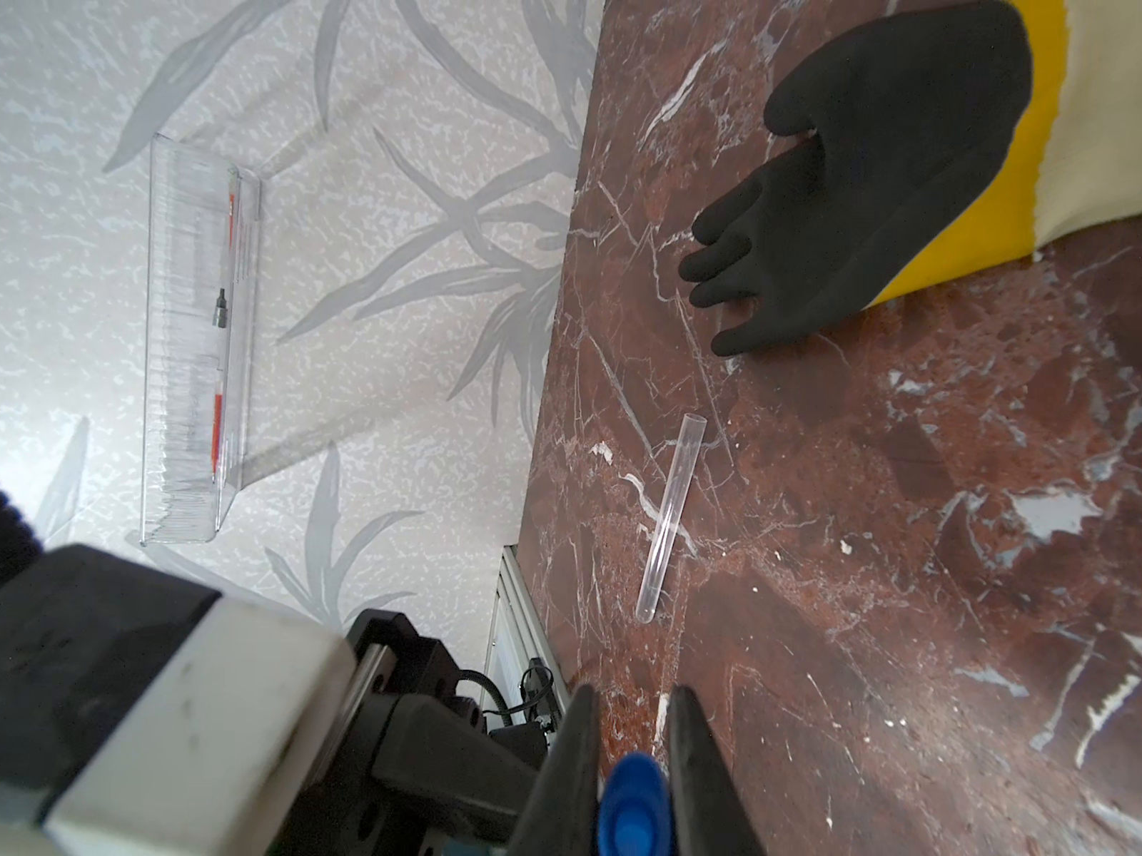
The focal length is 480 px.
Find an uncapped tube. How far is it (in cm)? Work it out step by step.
Pixel: (669, 518)
Opposite edges: (641, 620), (696, 415)
Size in the image = sqrt((696 - 641)^2 + (620 - 415)^2) = 212 px
True size: about 15.3 cm
Distance from the camera = focal length * true size / size in the image = 480 * 15.3 / 212 = 34.6 cm
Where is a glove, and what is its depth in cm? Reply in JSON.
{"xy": [871, 184], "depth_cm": 20.0}
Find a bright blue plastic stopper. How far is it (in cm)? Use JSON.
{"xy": [632, 803], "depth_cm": 7.9}
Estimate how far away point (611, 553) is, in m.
0.426
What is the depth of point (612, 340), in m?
0.453
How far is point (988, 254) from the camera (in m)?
0.165
